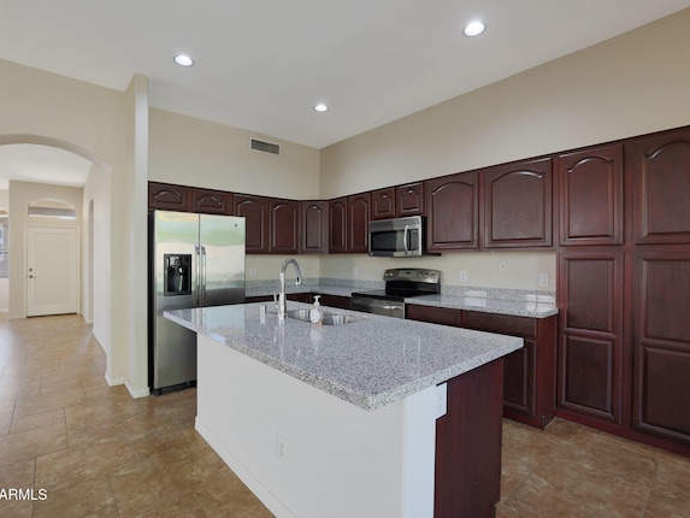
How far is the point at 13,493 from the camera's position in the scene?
2009 millimetres

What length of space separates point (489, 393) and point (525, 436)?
4.53ft

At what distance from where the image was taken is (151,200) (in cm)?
383

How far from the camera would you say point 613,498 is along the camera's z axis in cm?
197

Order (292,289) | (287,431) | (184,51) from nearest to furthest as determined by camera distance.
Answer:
(287,431), (184,51), (292,289)

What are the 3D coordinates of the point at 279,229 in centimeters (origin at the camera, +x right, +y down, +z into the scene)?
(-88, -40, 488)

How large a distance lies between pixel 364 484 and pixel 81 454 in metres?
2.14

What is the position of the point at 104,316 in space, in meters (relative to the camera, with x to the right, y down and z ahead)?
(-3.39, 0.81, 5.06)

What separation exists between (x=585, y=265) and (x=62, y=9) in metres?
4.17

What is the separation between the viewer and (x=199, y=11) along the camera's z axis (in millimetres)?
2449

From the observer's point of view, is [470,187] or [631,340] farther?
[470,187]

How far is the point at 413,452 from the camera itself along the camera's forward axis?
1.25 metres

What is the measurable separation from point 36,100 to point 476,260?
437cm

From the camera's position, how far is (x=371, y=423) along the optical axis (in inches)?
52.9

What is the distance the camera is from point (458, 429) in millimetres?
1465

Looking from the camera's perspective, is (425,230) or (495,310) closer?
(495,310)

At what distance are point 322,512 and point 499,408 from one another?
94cm

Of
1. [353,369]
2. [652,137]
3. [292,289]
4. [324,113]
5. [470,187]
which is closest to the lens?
[353,369]

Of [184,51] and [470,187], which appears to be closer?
[184,51]

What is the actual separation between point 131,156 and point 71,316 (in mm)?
6527

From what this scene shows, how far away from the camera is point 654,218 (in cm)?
244

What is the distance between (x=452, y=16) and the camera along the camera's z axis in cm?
248

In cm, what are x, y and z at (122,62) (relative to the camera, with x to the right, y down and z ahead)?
(-192, -170, 310)
